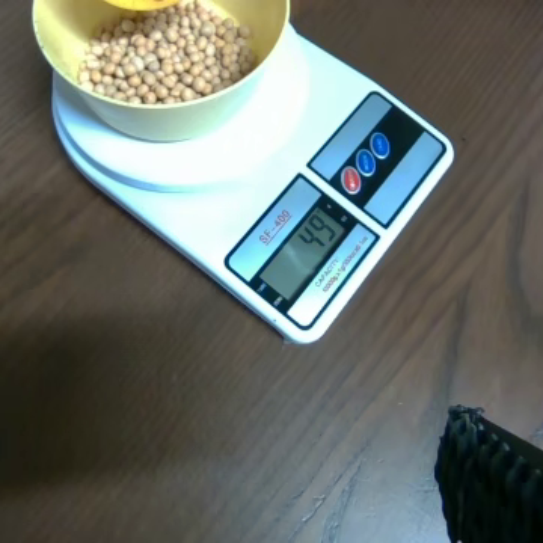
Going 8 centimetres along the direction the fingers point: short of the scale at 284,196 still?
Yes.
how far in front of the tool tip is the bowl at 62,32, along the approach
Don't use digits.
Twenty centimetres.
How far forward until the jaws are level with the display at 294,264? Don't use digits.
Sixteen centimetres.
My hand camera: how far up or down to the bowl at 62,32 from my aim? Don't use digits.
Up: seven centimetres.
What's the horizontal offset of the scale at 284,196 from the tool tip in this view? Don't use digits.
Right: four centimetres.
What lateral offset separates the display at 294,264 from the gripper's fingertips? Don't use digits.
Right: four centimetres.
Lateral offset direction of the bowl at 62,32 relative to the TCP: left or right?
Left.
